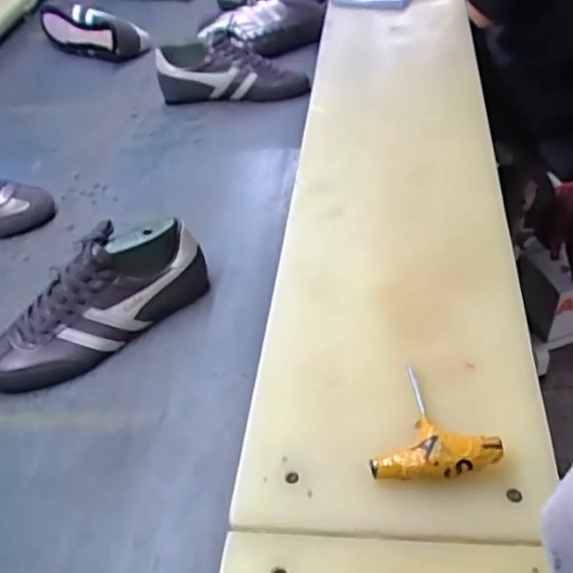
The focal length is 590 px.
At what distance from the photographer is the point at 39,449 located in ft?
1.997

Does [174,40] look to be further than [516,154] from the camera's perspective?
Yes

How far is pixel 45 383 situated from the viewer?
672 millimetres

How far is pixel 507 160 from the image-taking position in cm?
111.6

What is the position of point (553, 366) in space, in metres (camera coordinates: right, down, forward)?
(0.629, 0.188, 1.343)

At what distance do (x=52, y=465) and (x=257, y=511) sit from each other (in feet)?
0.807

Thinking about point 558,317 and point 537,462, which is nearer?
point 537,462

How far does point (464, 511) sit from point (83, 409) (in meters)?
0.415

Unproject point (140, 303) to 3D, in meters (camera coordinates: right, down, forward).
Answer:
(-0.169, 0.021, 0.689)

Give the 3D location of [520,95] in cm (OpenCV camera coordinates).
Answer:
(41.5, -33.7, 103.4)

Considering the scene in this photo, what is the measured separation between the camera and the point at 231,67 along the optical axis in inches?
40.64

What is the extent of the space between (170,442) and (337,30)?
84.4 cm

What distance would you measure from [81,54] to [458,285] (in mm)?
1000

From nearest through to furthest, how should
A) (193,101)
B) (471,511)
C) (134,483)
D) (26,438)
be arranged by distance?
(471,511) → (134,483) → (26,438) → (193,101)

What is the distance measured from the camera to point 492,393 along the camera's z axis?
51.5cm

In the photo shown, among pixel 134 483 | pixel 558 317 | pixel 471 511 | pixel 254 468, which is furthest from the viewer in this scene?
pixel 558 317

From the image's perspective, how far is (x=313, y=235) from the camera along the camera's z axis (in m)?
0.748

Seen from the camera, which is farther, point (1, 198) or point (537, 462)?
point (1, 198)

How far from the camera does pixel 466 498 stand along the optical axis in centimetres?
45.6

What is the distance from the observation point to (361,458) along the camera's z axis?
490mm

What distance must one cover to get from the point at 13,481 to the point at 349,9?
1006 mm

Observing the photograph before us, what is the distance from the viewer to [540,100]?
1.038 meters

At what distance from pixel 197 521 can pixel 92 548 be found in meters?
0.098
